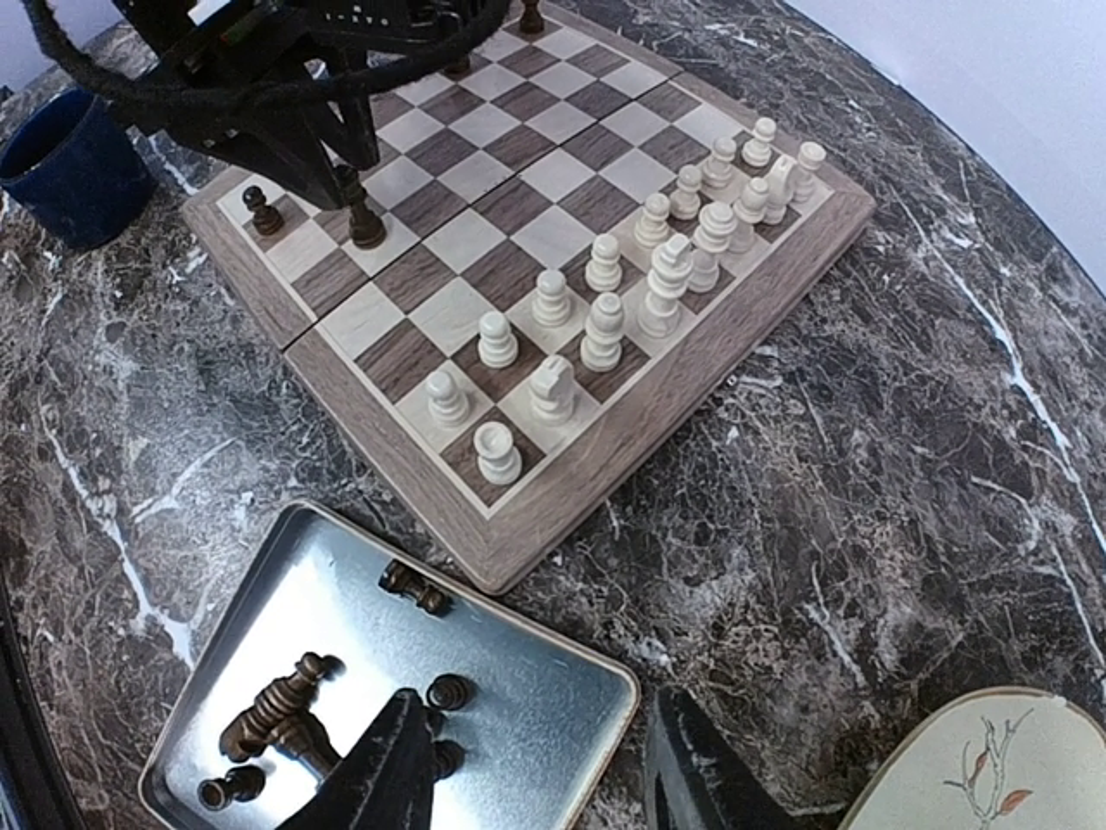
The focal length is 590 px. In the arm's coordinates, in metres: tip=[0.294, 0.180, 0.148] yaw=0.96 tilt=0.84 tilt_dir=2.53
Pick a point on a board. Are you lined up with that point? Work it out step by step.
Board: at (536, 154)
Going straight down, the gripper lands at: (543, 680)
Gap right in the picture ≈ -0.001 m
Gap up in the picture ≈ 0.251 m
Picture right, in the arm's axes = (cos(yaw), sin(yaw)) = (cos(0.96), sin(0.96)) = (0.574, 0.819)
Picture up, in the arm's axes = (-sin(yaw), cos(yaw)) = (-0.819, 0.574)
Move = gap right × picture right + gap up × picture up = -0.001 × (0.574, 0.819) + 0.251 × (-0.819, 0.574) = (-0.206, 0.143) m
New position = tip + move = (0.294, 0.180) + (-0.206, 0.143) = (0.088, 0.323) m
Length of the move = √((-0.206)² + 0.143²) = 0.251 m
Lined up (within 0.02 m)? 0.251 ≥ 0.02, so no
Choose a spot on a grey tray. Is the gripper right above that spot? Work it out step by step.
Grey tray: at (546, 718)
Going straight down, the gripper lands at: (543, 680)
Gap right in the picture ≈ 0.001 m
Gap up in the picture ≈ -0.015 m
Picture right, in the arm's axes = (cos(yaw), sin(yaw)) = (cos(0.96), sin(0.96)) = (0.574, 0.819)
Picture up, in the arm's axes = (-sin(yaw), cos(yaw)) = (-0.819, 0.574)
Move = gap right × picture right + gap up × picture up = 0.001 × (0.574, 0.819) + (-0.015) × (-0.819, 0.574) = (0.013, -0.008) m
New position = tip + move = (0.294, 0.180) + (0.013, -0.008) = (0.307, 0.172) m
Length of the move = √(0.013² + (-0.008)²) = 0.015 m
Lined up (within 0.02 m)? 0.015 < 0.02, so yes
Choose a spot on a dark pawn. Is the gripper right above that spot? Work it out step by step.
Dark pawn: at (266, 217)
Going straight down, the gripper lands at: (543, 680)
Gap right in the picture ≈ -0.140 m
Gap up in the picture ≈ 0.212 m
Picture right, in the arm's axes = (cos(yaw), sin(yaw)) = (cos(0.96), sin(0.96)) = (0.574, 0.819)
Picture up, in the arm's axes = (-sin(yaw), cos(yaw)) = (-0.819, 0.574)
Move = gap right × picture right + gap up × picture up = -0.140 × (0.574, 0.819) + 0.212 × (-0.819, 0.574) = (-0.254, 0.007) m
New position = tip + move = (0.294, 0.180) + (-0.254, 0.007) = (0.040, 0.187) m
Length of the move = √((-0.254)² + 0.007²) = 0.254 m
Lined up (within 0.02 m)? 0.254 ≥ 0.02, so no
